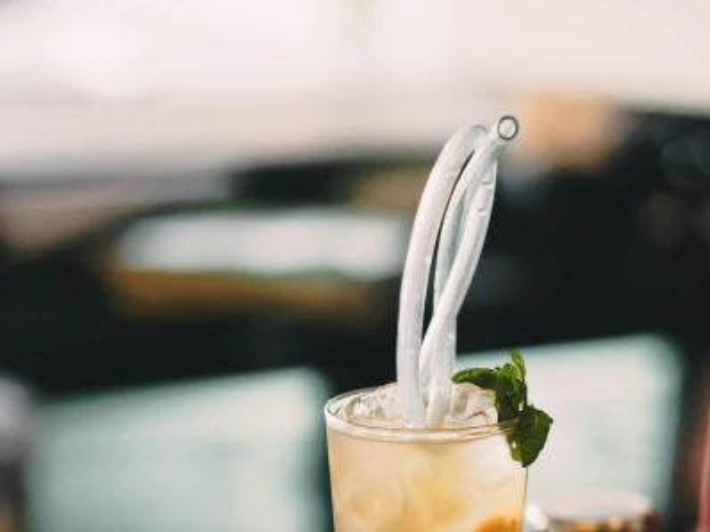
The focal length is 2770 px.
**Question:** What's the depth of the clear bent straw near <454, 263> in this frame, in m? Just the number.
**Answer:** 0.839

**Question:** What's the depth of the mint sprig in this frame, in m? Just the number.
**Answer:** 0.851

